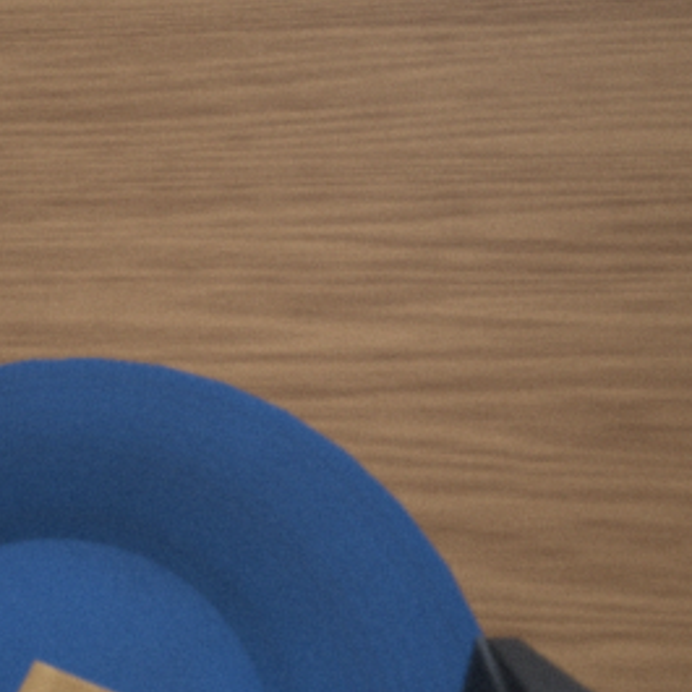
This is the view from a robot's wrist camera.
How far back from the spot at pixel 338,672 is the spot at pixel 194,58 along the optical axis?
approximately 118 millimetres
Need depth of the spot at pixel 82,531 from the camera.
approximately 112 millimetres
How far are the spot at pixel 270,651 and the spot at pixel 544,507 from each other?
approximately 56 millimetres
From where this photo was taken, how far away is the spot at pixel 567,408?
approximately 139 millimetres
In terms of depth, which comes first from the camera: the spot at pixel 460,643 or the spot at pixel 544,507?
the spot at pixel 460,643
